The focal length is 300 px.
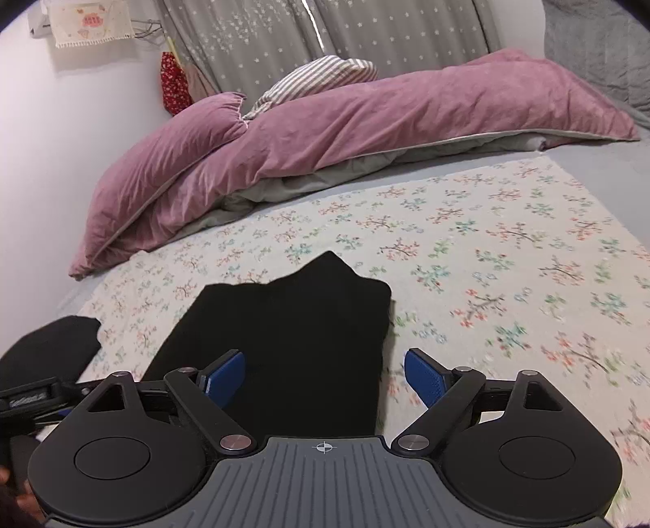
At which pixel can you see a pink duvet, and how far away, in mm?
(325, 134), 578 mm

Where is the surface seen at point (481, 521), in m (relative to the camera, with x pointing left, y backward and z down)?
(-0.025, -0.033, 0.039)

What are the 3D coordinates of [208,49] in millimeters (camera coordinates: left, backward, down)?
(890, -1595, -1704)

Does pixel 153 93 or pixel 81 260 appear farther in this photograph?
pixel 153 93

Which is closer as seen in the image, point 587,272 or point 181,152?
point 587,272

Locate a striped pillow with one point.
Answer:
(320, 73)

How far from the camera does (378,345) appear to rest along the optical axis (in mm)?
250

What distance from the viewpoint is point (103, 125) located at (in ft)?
4.29

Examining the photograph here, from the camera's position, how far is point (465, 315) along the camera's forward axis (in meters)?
0.26

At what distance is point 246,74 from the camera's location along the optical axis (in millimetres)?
1729

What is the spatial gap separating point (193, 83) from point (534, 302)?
240.0 centimetres

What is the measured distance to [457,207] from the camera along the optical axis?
41.1cm

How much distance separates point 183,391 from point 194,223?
0.71m

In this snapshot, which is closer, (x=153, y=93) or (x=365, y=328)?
(x=365, y=328)

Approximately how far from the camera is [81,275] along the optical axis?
79.0 centimetres

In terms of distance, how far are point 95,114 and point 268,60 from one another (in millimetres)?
1229

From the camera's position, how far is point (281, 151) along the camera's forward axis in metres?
0.60

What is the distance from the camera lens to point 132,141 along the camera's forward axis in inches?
60.20

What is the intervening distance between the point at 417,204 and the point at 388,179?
132mm
